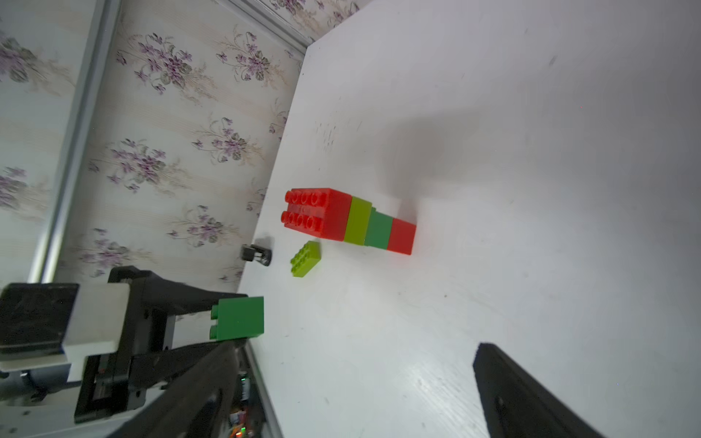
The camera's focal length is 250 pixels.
Query: The half-built spoon at (x=349, y=222): lateral and vertical shift needed to align the TCP? (Unit: m)
Result: Left: 0.004 m, then up: 0.003 m.
Query: Give the along-axis distance from the fingertip plane to the half-built spoon at (x=349, y=222).
a: 0.099 m b: 0.049 m c: 0.025 m
Result: a
